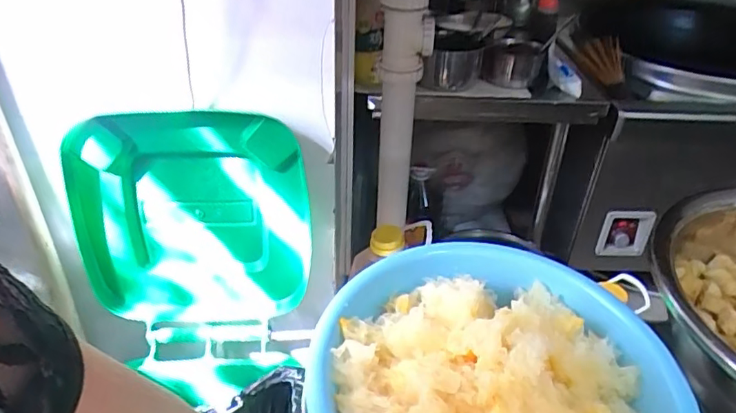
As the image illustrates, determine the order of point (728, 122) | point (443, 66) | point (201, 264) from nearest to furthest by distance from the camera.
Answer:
point (201, 264) → point (443, 66) → point (728, 122)

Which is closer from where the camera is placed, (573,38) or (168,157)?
(168,157)

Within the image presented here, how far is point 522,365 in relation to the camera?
0.488m

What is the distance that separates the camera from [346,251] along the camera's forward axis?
1.033m

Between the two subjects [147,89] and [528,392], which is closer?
[528,392]

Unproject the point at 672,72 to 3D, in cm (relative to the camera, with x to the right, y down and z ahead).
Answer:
(97.2, -42.7, 175.3)

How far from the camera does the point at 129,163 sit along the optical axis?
2.782 ft

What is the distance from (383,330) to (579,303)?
0.228 m

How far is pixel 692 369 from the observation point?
0.697 m

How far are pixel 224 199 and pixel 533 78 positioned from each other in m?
1.116

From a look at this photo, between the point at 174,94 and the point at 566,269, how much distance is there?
79.4cm

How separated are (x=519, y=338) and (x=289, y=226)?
0.504 metres

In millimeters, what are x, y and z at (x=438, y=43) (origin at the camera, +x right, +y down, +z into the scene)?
(153, -355, 1194)

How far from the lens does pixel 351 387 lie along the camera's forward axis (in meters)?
0.499

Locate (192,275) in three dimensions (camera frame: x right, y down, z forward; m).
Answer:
(-0.306, 0.121, 0.960)

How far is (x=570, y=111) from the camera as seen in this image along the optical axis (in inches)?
57.65

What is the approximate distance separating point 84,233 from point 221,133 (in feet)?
1.006

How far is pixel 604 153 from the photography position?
5.217 feet

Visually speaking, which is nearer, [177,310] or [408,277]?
[408,277]

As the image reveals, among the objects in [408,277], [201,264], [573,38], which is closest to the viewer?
[408,277]

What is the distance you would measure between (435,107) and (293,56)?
577 millimetres

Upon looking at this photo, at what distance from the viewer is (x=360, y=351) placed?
0.506 m

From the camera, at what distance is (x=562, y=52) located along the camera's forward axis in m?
1.647
